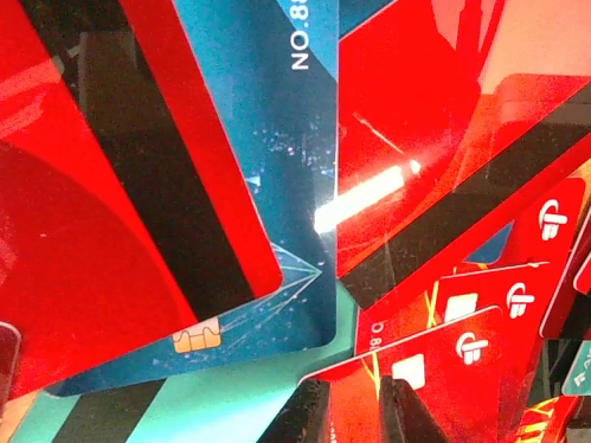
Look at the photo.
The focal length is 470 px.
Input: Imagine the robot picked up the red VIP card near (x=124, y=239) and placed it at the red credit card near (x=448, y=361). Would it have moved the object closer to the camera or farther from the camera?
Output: Farther.
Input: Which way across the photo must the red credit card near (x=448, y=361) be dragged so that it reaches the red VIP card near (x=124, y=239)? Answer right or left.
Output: Left.
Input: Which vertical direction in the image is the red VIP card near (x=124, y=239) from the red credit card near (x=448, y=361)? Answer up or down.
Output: Up.
